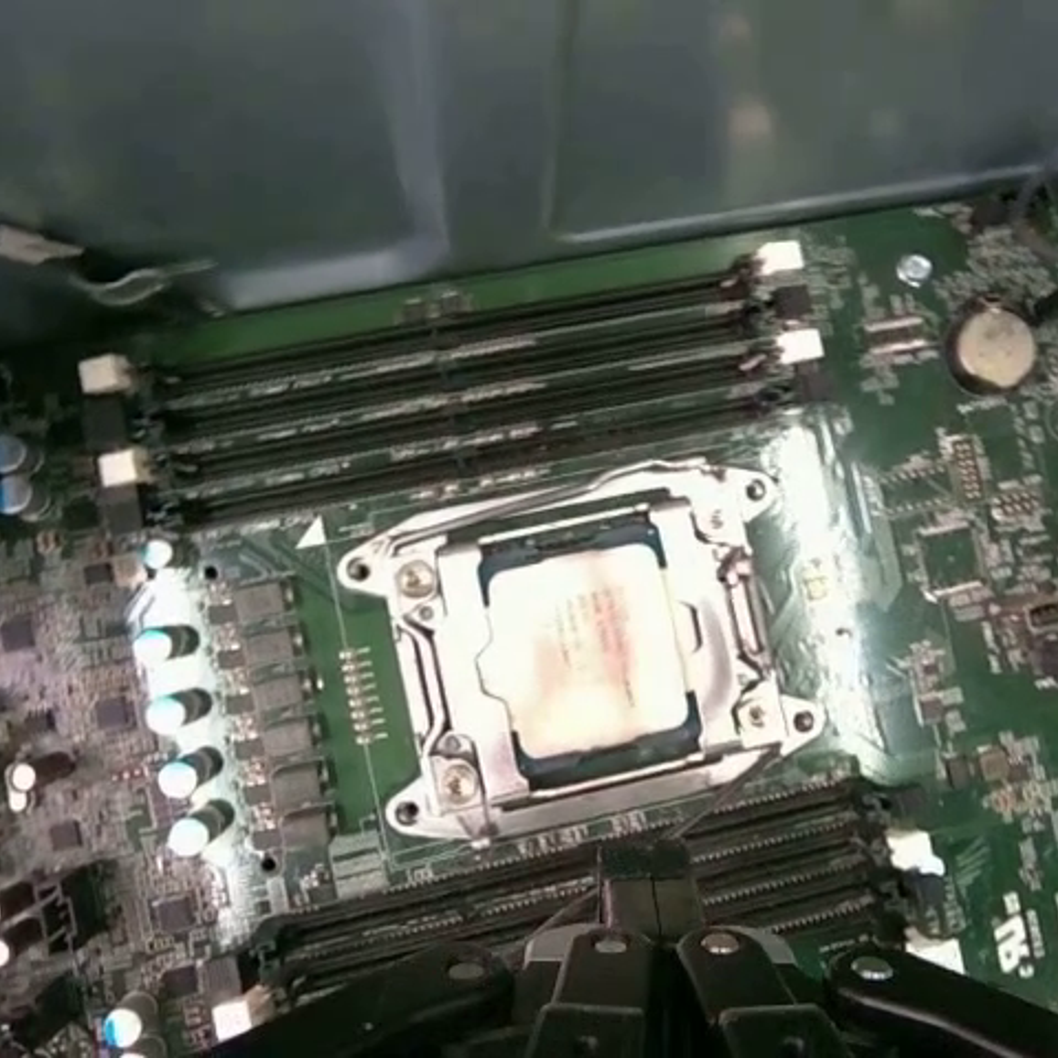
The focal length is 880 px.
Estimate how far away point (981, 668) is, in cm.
21.4
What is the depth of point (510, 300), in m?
0.20
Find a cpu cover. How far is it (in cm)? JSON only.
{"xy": [715, 627], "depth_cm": 20.0}
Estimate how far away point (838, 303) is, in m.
0.21
